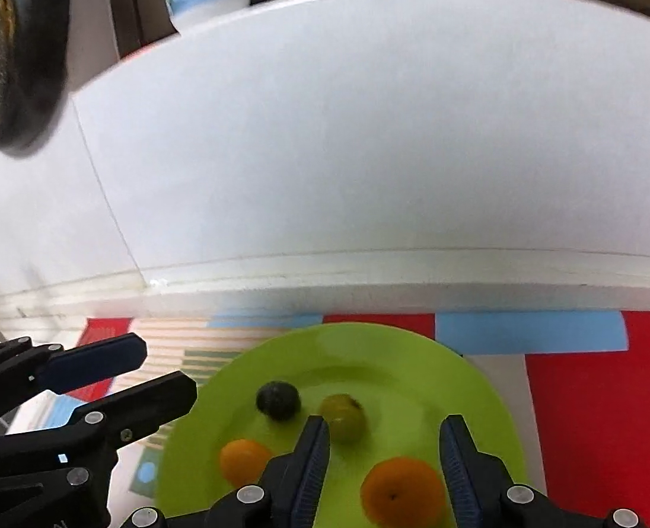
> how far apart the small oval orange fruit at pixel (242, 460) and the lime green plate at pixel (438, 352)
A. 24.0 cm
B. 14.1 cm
B. 14.1 cm
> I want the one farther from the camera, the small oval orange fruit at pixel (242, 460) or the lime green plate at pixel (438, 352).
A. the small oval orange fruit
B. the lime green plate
B. the lime green plate
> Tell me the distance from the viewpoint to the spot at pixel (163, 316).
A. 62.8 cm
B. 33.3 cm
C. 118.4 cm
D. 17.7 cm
B. 33.3 cm
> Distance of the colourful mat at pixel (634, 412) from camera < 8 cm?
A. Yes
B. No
B. No
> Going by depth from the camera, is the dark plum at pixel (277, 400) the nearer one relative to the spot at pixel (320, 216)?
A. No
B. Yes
B. Yes
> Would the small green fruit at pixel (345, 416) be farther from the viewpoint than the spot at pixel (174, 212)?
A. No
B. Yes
A. No
